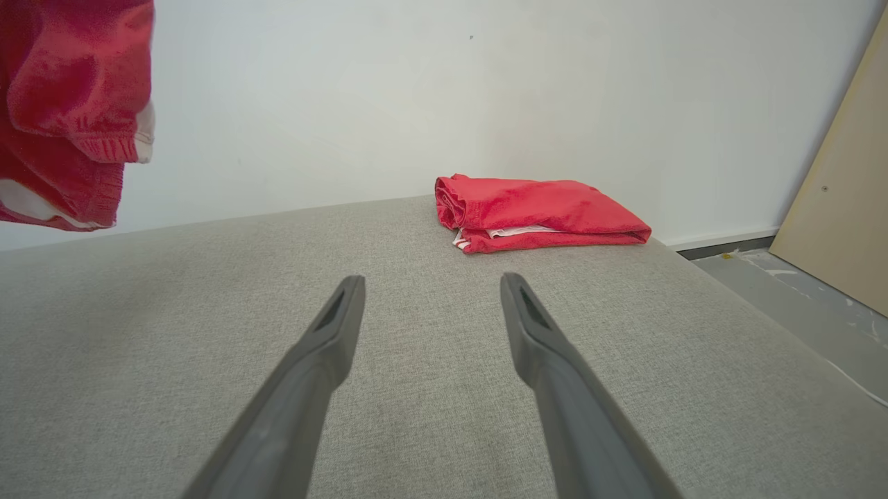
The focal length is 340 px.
Q: Give an estimate of the overall length of the red garment at [482, 203]. (Unit: centimetres) Format: JSON
A: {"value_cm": 21}
